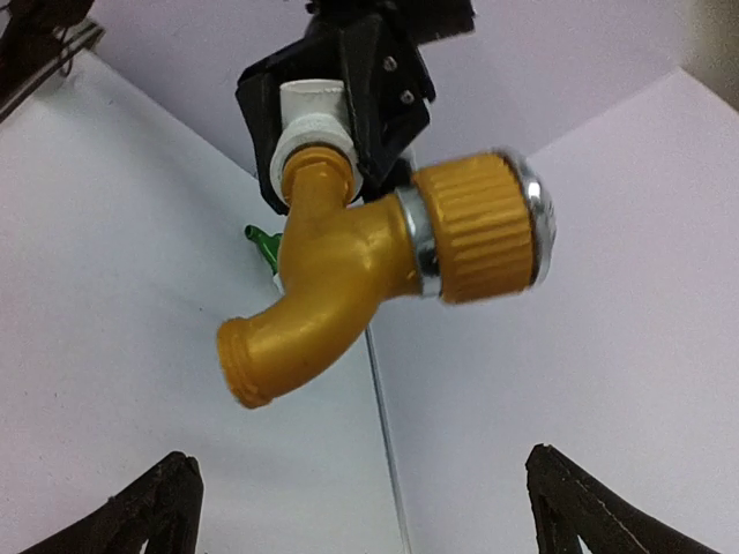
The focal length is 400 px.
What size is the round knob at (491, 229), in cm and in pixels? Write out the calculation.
Actual size ≈ 3.4 cm
Endpoints: (474, 157), (506, 293)
Size in pixels = √((506 − 474)² + (293 − 157)²) = 140 px
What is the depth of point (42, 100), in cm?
35.9
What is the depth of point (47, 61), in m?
0.364
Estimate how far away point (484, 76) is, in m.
0.643
